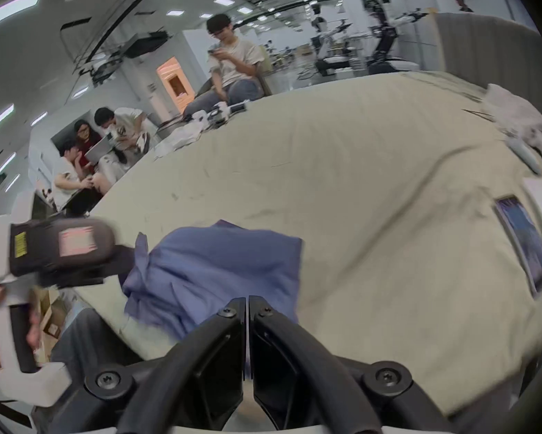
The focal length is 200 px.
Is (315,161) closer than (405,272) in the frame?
No

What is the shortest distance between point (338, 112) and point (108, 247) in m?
0.595

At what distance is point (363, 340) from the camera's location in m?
0.147

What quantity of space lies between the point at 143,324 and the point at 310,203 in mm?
314

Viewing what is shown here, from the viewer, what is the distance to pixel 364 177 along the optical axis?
0.289 metres

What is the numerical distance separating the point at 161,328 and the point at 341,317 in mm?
227

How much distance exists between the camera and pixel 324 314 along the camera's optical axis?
177mm

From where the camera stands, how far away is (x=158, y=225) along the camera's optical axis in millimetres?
388

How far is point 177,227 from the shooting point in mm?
356

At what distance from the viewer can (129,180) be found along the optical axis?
81.9 cm

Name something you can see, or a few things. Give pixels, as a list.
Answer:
- phone screens (524, 244)

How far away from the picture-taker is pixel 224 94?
1266 mm

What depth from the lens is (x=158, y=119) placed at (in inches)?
241.89

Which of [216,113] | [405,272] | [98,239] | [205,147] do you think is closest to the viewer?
[98,239]

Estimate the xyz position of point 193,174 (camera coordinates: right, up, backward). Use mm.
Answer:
(-213, 120, -508)

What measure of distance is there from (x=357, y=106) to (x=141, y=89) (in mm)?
8274

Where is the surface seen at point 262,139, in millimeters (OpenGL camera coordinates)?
(-19, 213, -514)

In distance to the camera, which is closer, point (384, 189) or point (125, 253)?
point (125, 253)
